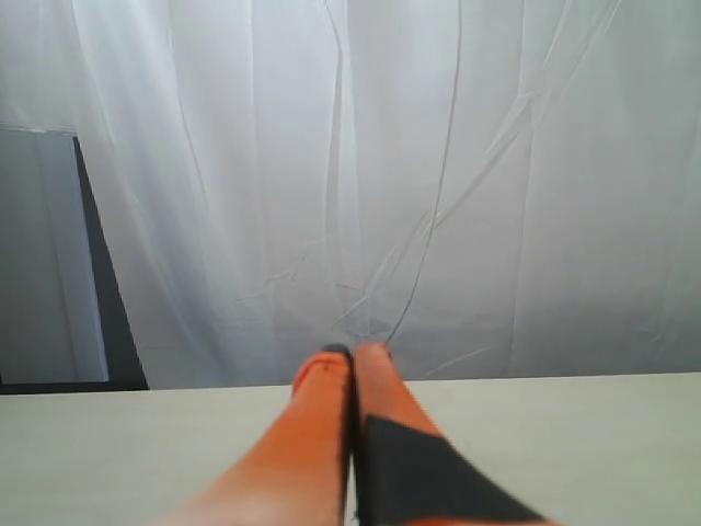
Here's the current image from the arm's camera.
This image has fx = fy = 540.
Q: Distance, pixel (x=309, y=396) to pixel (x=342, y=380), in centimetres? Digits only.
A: 0.8
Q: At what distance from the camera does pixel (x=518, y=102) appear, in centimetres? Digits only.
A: 79.2
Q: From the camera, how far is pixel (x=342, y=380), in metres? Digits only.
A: 0.097
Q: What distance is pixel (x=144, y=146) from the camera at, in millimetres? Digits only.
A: 788
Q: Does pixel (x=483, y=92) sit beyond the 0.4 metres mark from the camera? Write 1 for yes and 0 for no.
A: 1
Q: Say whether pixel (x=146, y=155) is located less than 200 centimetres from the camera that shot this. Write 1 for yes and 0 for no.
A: 1
